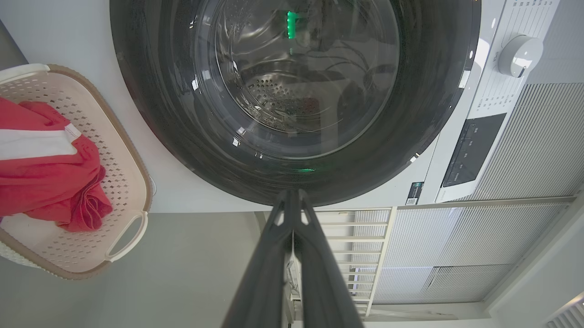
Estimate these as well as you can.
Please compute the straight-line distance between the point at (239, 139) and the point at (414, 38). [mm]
297 mm.

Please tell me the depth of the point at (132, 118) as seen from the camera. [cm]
37.0 cm.

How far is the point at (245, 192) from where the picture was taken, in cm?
40.3 cm.

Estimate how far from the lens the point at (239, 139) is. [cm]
39.9 cm.

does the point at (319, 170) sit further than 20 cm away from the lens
Yep.

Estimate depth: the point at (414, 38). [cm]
26.1 cm.

